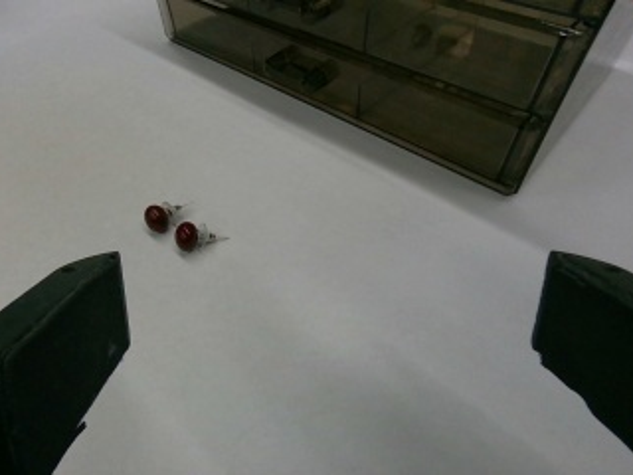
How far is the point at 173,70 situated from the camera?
256 millimetres

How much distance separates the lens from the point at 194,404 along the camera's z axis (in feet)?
0.42

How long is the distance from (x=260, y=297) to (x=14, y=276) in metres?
0.10

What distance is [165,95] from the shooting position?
0.24 m

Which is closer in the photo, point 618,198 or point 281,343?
point 281,343

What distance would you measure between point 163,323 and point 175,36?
20.7 cm

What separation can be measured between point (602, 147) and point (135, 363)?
219 millimetres

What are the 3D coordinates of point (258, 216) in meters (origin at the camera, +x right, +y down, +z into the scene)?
(-0.025, -0.009, 0.178)

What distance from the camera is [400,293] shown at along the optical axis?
15.4 cm

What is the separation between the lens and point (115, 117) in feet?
0.74

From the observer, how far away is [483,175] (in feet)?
0.61

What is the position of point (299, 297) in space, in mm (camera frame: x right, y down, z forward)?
(-6, 21, 153)

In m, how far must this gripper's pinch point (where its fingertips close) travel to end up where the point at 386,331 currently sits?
0.05

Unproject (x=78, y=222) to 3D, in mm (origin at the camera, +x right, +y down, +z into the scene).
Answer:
(-102, -6, 177)

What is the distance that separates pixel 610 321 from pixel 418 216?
0.11 metres

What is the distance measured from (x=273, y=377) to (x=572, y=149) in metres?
0.17

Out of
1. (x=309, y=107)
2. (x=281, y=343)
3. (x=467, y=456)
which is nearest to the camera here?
(x=467, y=456)

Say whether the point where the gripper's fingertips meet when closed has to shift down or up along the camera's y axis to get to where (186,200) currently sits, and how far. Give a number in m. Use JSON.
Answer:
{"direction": "up", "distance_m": 0.022}

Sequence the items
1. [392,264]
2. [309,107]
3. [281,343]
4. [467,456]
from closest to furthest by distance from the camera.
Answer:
[467,456] → [281,343] → [392,264] → [309,107]

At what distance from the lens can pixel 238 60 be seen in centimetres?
24.6

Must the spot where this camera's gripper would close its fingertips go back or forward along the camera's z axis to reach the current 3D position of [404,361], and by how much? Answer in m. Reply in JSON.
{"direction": "forward", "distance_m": 0.025}

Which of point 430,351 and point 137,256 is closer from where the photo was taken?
point 430,351

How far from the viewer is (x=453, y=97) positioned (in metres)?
0.17

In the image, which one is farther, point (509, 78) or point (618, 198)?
point (618, 198)

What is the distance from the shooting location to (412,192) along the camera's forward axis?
18.6cm

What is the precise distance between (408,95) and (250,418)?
143 mm

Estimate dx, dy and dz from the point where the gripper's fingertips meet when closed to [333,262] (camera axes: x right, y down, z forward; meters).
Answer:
(0.004, 0.003, 0.051)
